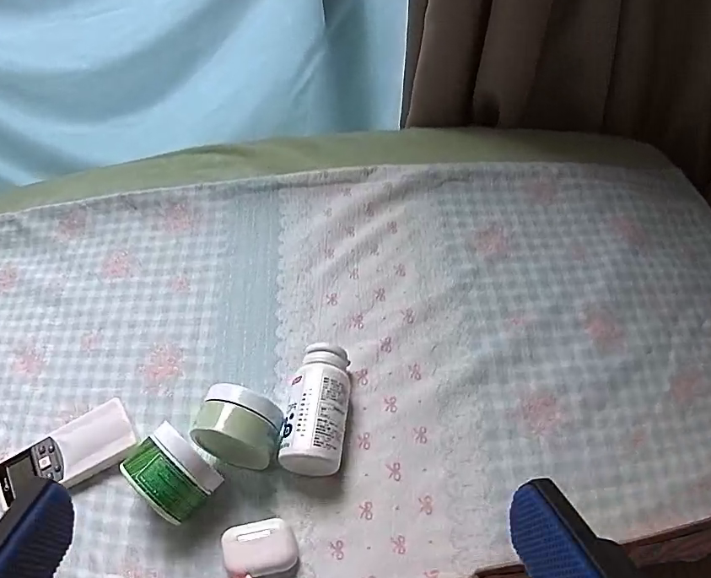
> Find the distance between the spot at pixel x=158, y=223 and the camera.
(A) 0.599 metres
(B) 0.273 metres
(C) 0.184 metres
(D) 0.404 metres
A
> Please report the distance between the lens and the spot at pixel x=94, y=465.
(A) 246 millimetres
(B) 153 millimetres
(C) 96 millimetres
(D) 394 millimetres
D
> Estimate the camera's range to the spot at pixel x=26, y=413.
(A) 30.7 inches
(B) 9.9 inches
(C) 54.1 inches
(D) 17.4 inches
D
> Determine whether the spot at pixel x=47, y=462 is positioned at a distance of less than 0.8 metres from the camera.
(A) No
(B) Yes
B
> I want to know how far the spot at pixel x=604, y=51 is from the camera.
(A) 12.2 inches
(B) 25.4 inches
B
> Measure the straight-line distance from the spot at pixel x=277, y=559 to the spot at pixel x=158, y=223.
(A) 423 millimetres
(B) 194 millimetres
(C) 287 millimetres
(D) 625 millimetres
A
